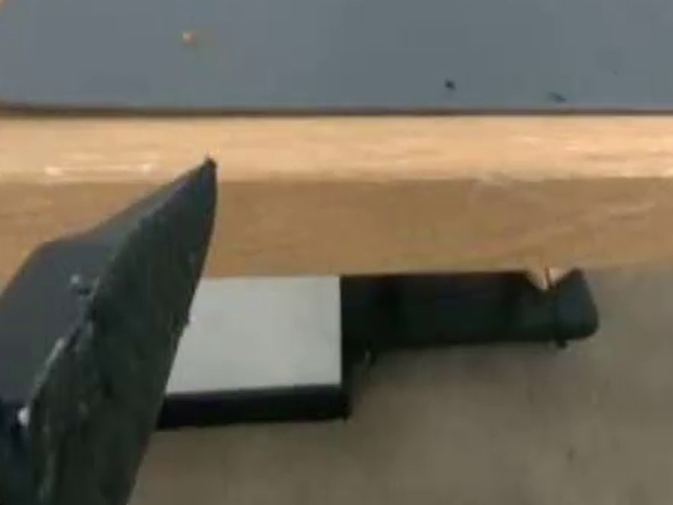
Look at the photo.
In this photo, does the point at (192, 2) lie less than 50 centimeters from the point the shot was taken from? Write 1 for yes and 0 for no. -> 1
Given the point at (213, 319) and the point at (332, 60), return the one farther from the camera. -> point at (213, 319)
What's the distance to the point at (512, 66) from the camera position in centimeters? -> 19.0
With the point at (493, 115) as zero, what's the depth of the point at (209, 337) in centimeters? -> 87.4
